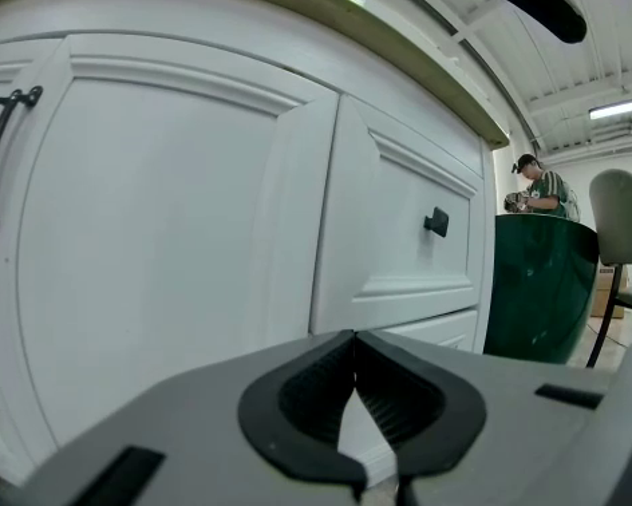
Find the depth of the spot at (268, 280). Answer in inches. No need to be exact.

It's roughly 6 inches from the lens.

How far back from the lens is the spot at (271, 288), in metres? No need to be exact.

About 0.15 metres.

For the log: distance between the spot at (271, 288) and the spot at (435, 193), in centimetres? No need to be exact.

I get 22 centimetres.

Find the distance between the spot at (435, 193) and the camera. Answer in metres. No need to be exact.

0.22 metres from the camera.

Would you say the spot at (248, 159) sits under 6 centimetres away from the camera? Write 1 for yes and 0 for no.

0

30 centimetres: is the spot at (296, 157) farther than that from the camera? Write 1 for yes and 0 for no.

0

